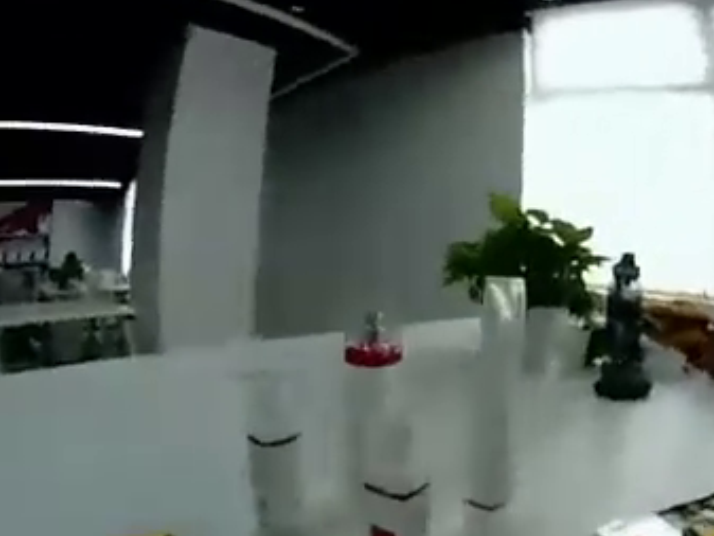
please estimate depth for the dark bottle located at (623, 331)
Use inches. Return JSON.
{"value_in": 27.8}
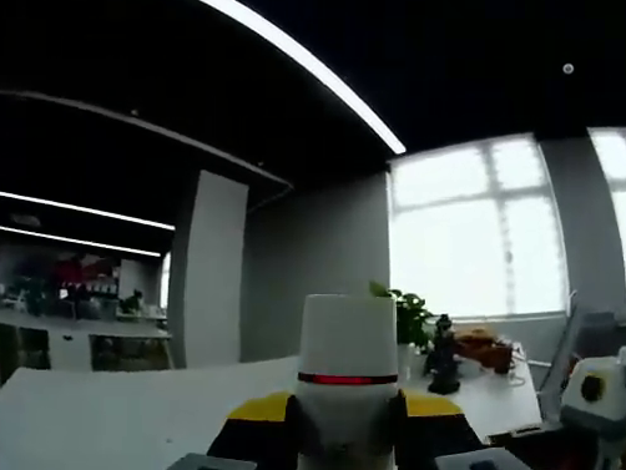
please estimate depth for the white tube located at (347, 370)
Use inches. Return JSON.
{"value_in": 3.5}
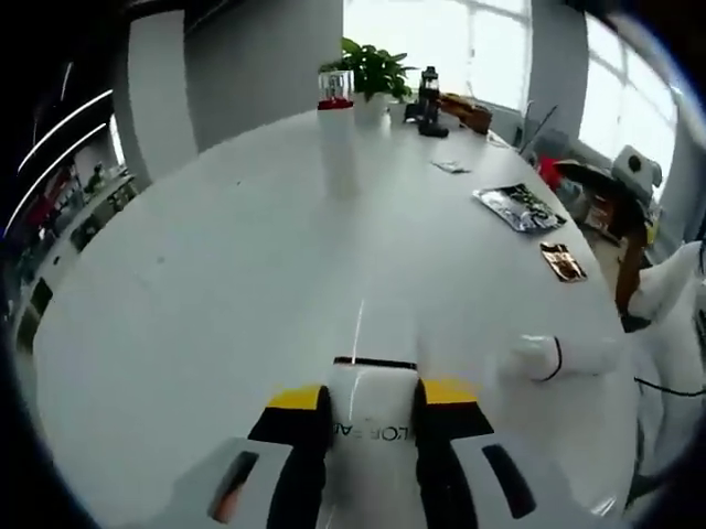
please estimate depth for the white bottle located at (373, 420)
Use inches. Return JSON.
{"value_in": 3.6}
